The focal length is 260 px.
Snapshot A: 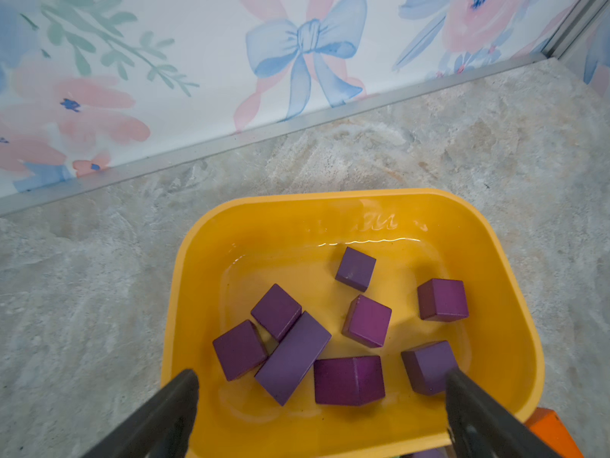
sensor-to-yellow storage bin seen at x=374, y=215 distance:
228 millimetres
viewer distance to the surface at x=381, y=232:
249 millimetres
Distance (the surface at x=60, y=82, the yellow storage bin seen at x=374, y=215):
290 millimetres
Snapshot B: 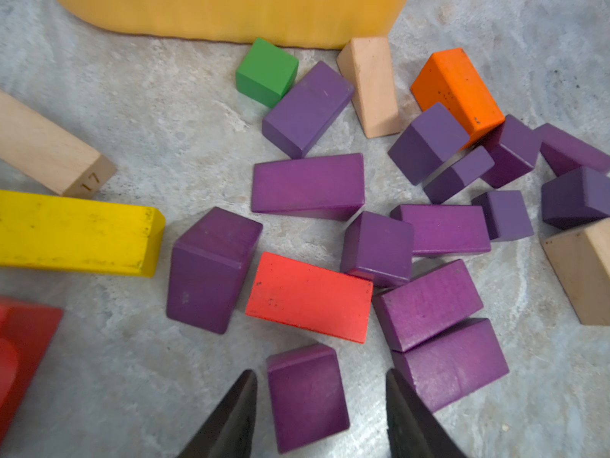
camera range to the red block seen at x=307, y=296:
125 millimetres
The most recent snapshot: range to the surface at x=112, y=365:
119 millimetres
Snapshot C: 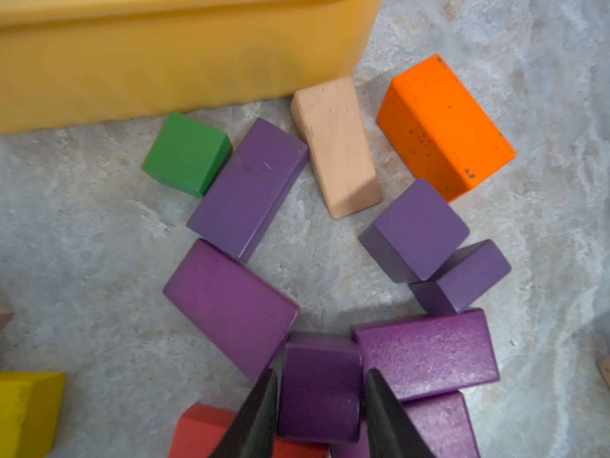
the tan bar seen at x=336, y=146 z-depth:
124 millimetres
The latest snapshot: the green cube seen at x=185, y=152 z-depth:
123 millimetres
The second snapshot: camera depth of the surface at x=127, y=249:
119 millimetres
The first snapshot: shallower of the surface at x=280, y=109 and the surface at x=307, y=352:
the surface at x=307, y=352
